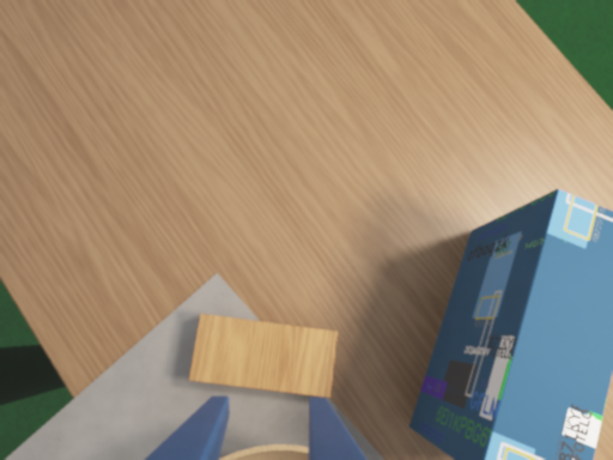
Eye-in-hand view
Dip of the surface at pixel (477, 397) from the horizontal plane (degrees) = 90
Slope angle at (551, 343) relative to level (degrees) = 0
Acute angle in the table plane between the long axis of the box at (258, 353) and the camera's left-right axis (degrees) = 7
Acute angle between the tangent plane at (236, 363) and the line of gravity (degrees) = 90
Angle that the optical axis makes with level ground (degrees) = 77
